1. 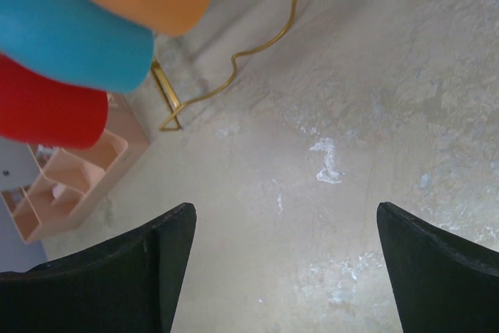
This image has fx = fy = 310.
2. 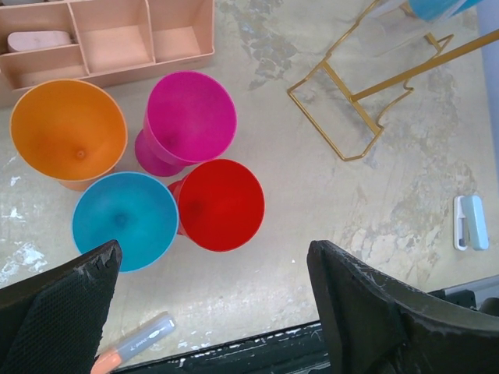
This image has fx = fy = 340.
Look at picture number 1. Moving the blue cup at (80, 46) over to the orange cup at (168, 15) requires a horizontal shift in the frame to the right.
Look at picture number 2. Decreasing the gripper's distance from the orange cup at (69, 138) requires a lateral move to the left.
